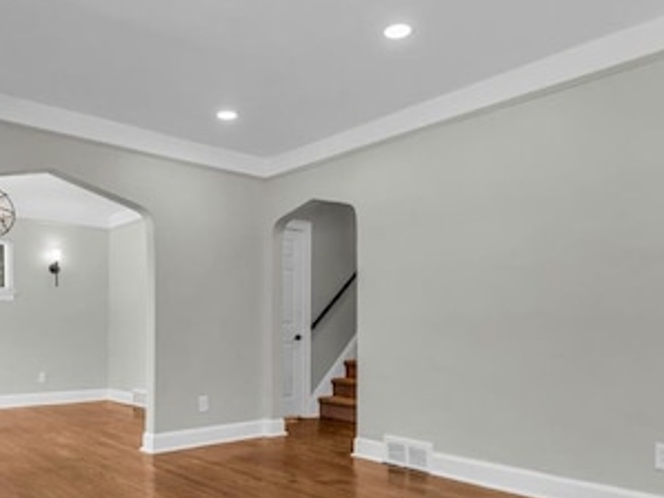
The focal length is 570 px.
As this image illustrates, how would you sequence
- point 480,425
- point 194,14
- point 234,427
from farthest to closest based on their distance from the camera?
point 234,427
point 480,425
point 194,14

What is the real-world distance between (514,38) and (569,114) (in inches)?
22.4

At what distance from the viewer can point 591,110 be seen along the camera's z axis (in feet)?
11.8

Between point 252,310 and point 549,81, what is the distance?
10.0 feet

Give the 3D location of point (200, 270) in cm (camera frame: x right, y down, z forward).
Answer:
(-118, 21, 506)

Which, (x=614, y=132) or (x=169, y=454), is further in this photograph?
(x=169, y=454)

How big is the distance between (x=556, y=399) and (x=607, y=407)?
0.28m

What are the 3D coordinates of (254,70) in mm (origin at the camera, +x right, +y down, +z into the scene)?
(-502, -1069, 3724)

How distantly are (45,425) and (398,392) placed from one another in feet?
12.7

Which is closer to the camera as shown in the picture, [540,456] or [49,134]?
[540,456]

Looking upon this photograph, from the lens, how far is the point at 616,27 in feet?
11.2

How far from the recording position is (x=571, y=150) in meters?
3.64

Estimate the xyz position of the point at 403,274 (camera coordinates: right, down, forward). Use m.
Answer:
(0.51, 0.22, 4.40)

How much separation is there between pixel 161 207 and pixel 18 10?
2.06 m

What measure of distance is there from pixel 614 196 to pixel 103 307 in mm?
6773

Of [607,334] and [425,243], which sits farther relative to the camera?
[425,243]

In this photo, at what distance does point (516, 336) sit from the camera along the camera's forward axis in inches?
146

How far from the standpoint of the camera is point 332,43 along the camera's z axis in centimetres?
345

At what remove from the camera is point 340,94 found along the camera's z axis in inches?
163

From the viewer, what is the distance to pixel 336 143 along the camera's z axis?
4.93 metres

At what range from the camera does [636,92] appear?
11.2 ft

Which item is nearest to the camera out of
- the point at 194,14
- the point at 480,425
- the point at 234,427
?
the point at 194,14

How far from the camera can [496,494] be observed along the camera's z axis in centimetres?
350
